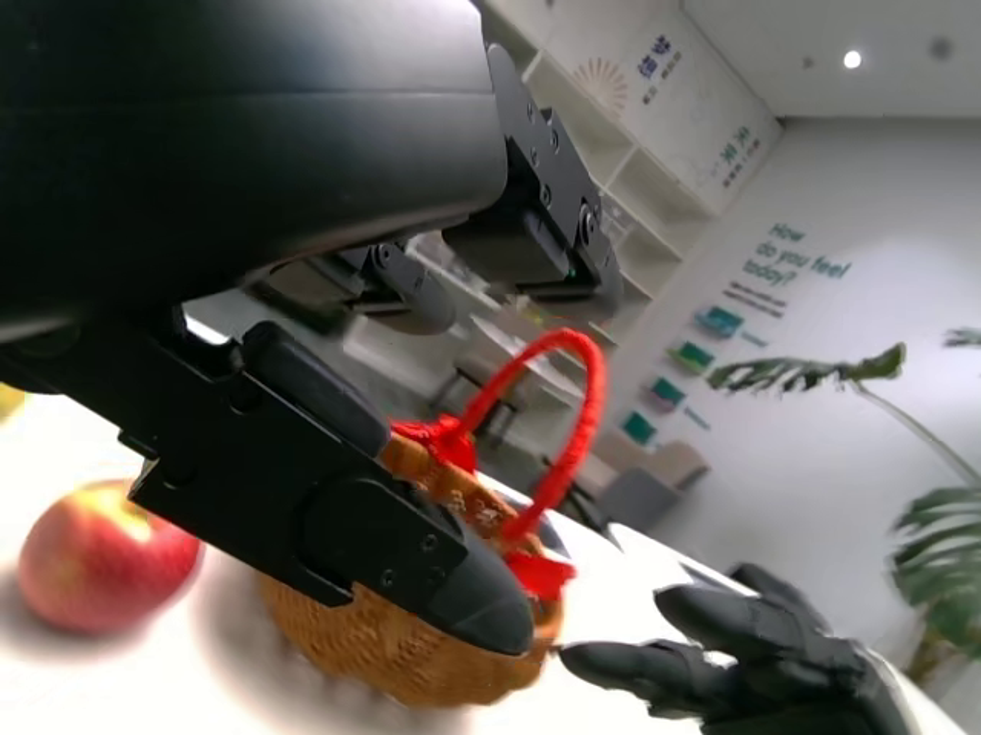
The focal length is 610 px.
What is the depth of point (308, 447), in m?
0.091
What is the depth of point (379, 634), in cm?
29.1
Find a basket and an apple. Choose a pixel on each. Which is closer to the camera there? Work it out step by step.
Basket: pixel (411, 663), depth: about 29.3 cm
Apple: pixel (91, 556), depth: about 24.4 cm
Compare the depths: 24.4 < 29.3
Answer: apple
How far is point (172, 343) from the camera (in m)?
0.080
